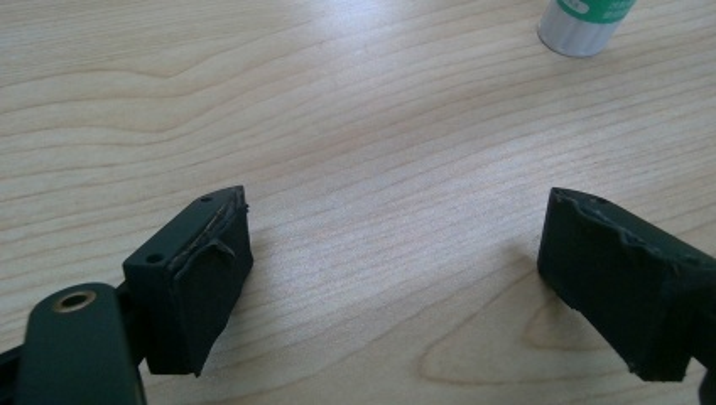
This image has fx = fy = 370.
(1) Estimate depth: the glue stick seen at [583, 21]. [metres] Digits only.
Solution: 0.125
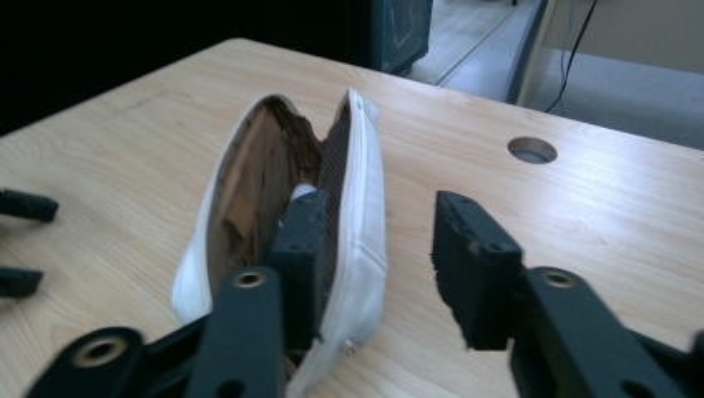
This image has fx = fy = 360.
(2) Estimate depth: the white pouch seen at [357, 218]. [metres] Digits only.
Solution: 0.180
